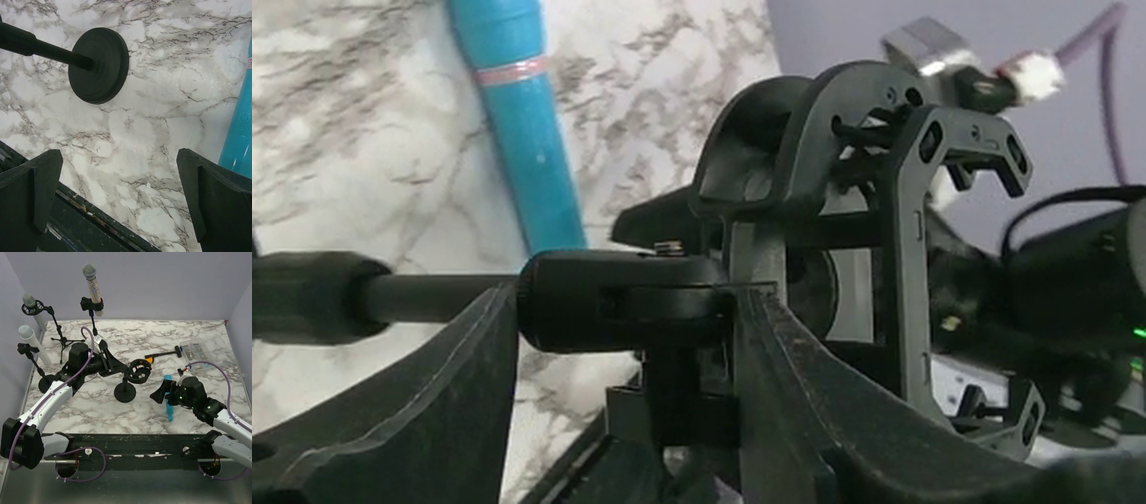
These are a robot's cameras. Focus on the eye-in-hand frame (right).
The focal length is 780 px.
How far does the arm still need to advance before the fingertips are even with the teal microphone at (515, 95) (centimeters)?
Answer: Still 22.7 centimeters.
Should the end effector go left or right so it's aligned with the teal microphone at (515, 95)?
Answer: Pretty sure it's left.
